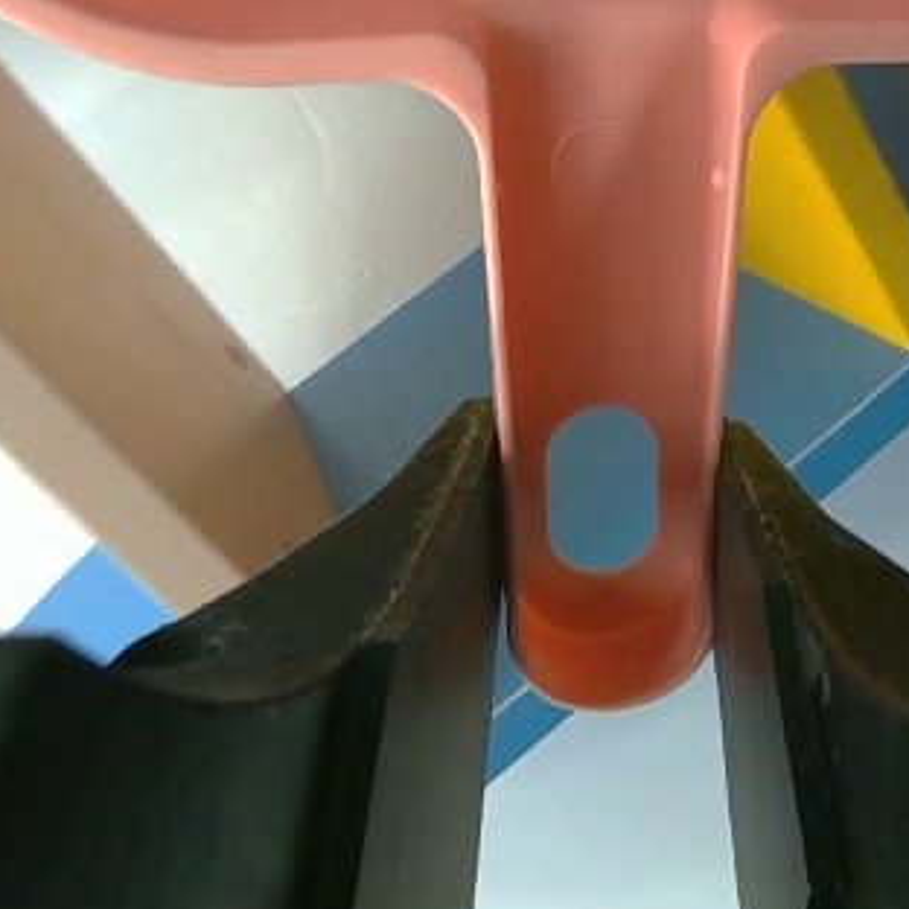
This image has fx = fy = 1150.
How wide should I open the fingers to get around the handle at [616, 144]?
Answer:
2.5 cm
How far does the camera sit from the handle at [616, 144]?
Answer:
11.4 cm
